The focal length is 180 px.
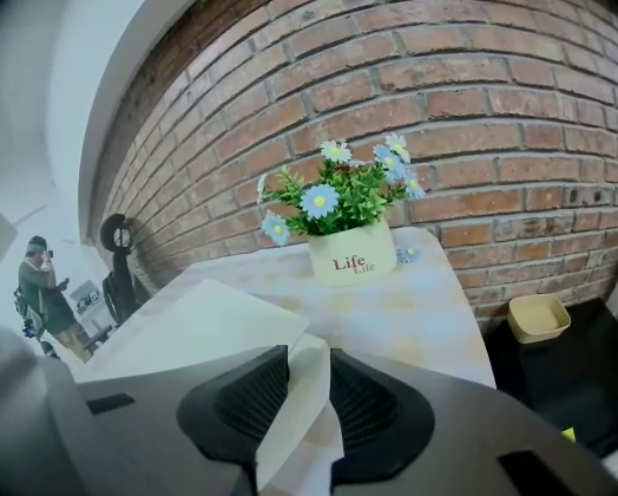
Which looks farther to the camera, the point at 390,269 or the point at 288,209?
the point at 288,209

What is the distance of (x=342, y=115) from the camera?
0.269 metres

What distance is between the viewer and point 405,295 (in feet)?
0.612

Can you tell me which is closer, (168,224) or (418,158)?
(418,158)

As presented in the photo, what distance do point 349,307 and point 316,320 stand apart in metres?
0.043

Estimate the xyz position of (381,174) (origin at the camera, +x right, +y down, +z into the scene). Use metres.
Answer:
(0.070, -0.073, 0.161)

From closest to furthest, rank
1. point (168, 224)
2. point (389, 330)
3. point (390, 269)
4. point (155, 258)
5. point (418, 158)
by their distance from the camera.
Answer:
point (389, 330) → point (390, 269) → point (418, 158) → point (168, 224) → point (155, 258)

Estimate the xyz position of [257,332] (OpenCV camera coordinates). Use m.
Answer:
(-0.041, 0.066, 0.128)

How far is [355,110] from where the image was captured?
0.258 m

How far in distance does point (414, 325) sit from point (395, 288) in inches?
2.27

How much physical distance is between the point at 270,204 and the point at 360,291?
28.3 cm

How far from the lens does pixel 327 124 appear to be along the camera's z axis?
0.285 metres

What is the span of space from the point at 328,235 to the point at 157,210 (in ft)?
2.331

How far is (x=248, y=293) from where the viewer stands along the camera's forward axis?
318 mm

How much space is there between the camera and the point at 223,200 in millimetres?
440

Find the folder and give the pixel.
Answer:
(186, 322)

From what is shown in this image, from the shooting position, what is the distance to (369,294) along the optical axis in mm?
209

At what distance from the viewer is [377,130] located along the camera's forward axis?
26.3cm
